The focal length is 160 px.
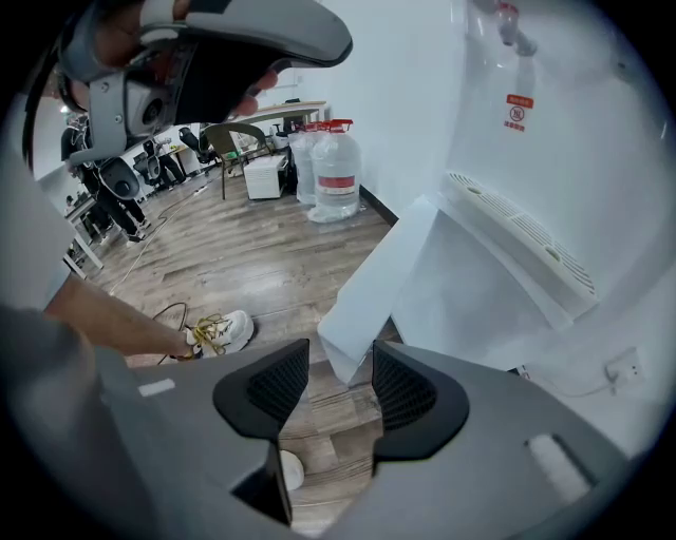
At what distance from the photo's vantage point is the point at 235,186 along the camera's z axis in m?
1.494

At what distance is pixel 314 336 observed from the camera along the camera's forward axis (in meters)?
0.453

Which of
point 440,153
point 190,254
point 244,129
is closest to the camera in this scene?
point 440,153

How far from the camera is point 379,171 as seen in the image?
0.827 m

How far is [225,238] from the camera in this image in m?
0.820

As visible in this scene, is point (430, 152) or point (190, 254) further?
point (190, 254)

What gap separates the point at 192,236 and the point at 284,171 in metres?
0.823

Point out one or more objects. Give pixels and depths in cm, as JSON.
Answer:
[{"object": "shoe", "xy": [222, 331], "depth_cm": 37.2}]

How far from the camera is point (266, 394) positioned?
2.50 inches

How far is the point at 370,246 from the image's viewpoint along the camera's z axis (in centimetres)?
73.3

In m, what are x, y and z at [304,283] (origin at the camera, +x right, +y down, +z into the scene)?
(-0.128, 0.075, 0.594)

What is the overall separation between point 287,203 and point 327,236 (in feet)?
1.733

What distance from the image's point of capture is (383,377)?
0.088 metres

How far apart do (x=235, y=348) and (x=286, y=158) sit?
1.414 meters

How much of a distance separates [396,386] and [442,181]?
0.250 metres

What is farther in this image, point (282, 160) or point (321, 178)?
point (282, 160)

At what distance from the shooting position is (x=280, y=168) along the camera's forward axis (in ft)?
3.382

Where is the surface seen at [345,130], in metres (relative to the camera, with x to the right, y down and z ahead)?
(0.036, -0.652, 0.651)
